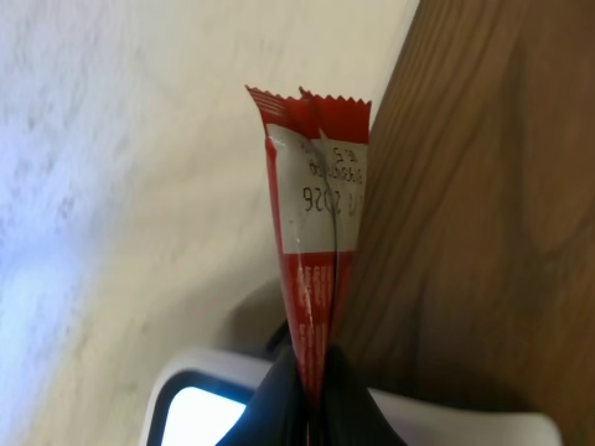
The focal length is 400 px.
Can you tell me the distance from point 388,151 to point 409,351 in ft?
0.348

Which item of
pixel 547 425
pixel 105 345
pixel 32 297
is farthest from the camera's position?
pixel 105 345

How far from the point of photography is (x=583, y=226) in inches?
5.65

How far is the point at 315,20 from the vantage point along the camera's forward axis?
19.5cm

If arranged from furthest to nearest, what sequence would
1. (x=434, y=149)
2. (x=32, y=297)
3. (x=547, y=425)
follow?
(x=434, y=149) > (x=32, y=297) > (x=547, y=425)

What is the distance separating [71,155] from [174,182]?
39 millimetres

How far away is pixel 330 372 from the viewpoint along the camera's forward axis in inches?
3.04

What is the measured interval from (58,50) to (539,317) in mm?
195

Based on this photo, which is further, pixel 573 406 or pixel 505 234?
pixel 505 234

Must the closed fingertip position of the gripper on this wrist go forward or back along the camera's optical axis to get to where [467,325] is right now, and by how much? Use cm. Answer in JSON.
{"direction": "forward", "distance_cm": 7.0}

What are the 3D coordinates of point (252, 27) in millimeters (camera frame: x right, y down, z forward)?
(-20, -86, 176)

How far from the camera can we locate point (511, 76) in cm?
17.9

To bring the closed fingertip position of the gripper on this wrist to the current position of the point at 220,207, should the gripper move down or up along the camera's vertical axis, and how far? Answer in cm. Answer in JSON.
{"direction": "up", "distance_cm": 4.1}

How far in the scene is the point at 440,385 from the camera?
0.167 metres

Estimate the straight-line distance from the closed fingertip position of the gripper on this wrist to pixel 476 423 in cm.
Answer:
6.8

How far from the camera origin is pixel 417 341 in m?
0.180

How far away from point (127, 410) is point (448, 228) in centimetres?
17.0

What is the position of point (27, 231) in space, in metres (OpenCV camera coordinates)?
(-0.096, 0.003, 0.145)

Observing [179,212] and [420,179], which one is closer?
[179,212]

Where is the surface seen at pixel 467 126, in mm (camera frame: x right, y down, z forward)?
(81, -46, 189)

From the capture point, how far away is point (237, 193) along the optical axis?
0.625 ft

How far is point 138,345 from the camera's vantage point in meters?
0.181

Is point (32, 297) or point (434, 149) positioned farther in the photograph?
point (434, 149)

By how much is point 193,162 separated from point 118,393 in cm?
10.9

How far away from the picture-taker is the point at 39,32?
133mm

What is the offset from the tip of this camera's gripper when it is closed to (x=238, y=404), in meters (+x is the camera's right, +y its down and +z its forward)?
(-0.022, 0.028, 0.042)
